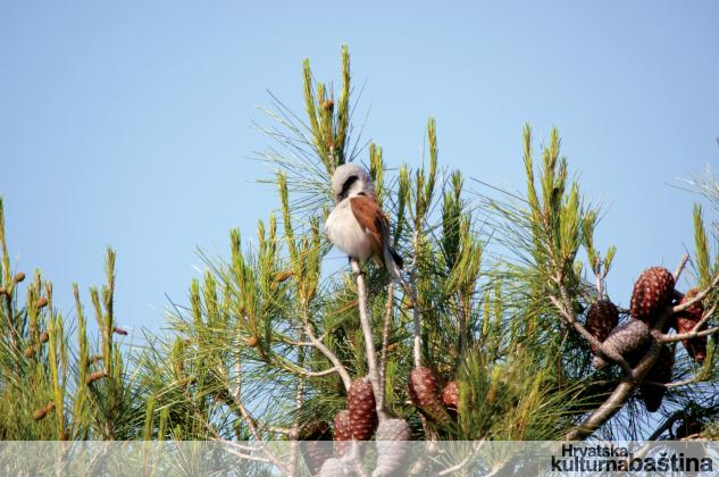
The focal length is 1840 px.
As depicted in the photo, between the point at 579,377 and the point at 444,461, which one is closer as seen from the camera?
the point at 444,461

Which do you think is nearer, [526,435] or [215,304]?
[526,435]

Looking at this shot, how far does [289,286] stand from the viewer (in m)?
7.43

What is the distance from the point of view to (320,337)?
7.27 m

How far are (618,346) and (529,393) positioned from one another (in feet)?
2.51

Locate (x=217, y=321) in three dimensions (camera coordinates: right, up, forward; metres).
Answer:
(-0.57, -0.34, 7.44)

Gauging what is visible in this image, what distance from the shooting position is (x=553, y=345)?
7.42m

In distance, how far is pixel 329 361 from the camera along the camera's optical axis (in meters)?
7.73

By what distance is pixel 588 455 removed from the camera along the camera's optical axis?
21.6 ft

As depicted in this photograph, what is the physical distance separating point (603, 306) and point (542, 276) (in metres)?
0.26

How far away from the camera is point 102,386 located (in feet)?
20.9

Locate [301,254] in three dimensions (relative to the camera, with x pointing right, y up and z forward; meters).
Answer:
(-0.24, -0.07, 7.56)

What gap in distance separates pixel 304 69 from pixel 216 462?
163cm

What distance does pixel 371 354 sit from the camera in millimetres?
6215

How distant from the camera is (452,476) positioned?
600 centimetres

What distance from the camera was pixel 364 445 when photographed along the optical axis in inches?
245

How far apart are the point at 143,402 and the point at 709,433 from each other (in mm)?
2163

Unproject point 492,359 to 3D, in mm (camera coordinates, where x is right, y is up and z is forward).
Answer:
(517, -470, 7168)

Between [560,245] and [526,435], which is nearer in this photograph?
[526,435]

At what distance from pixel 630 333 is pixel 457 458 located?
3.41ft

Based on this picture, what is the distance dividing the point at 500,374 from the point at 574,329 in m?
1.81
